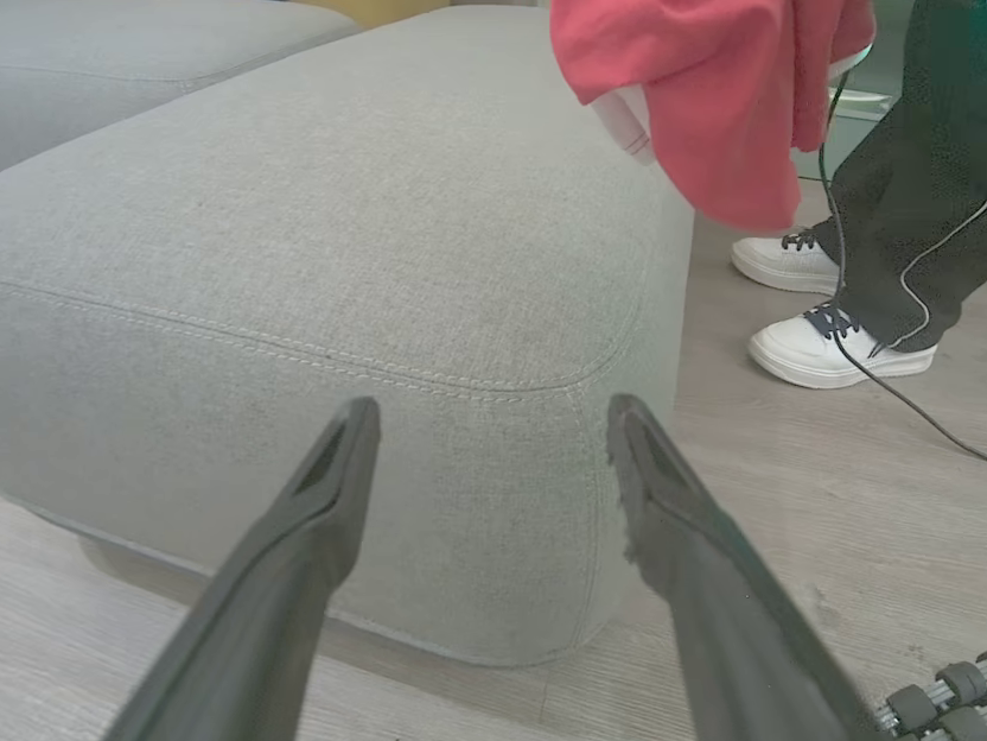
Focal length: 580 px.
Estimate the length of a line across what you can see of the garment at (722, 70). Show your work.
True span ≈ 10.9 cm
Endpoints: (552, 9), (825, 107)
Apparent span = sqrt((825 - 552)^2 + (107 - 9)^2) = 290 px
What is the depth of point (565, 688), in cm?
49.5
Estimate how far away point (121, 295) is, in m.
0.331
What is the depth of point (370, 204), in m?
0.375
